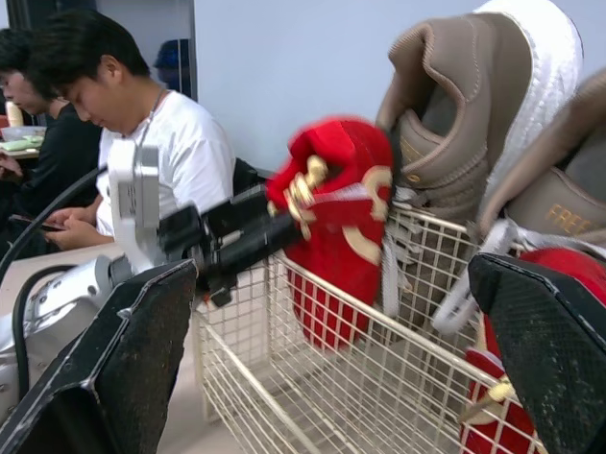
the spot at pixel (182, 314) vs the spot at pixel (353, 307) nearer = The spot at pixel (182, 314)
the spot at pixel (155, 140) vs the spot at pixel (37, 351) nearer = The spot at pixel (37, 351)
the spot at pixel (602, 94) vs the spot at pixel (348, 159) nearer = The spot at pixel (602, 94)
